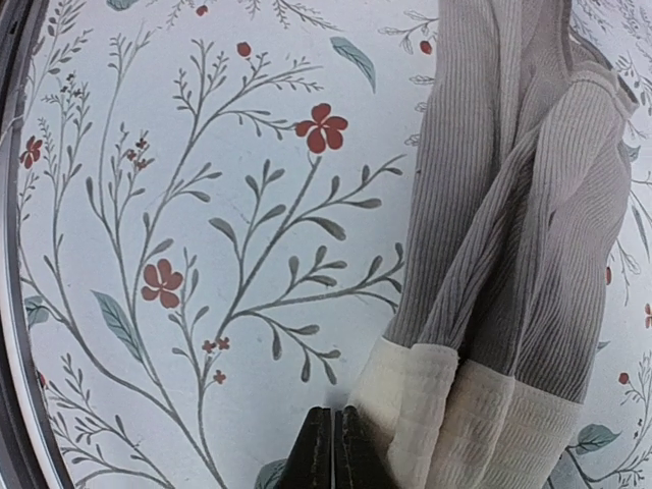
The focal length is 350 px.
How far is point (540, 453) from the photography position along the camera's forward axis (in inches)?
2.97

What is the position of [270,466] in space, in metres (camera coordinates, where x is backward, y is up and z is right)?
(-0.097, -0.074, -0.019)

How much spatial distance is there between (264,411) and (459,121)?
0.115 meters

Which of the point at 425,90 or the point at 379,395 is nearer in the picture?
the point at 379,395

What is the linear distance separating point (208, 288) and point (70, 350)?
0.199 ft

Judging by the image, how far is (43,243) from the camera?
4.10 inches

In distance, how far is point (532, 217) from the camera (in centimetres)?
8.5

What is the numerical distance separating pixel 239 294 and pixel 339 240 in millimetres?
37

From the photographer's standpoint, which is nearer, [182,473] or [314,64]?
[182,473]

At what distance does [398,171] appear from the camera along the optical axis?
119 millimetres

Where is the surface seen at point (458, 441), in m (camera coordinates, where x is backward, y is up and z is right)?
(-0.082, -0.057, 0.037)

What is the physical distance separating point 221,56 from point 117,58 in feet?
0.169

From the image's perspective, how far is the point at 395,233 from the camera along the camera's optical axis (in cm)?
11.4

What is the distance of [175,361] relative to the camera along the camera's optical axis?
0.101 m

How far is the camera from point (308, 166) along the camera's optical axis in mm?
117

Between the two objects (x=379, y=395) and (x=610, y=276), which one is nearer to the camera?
(x=379, y=395)

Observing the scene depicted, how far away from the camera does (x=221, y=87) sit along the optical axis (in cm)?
12.1
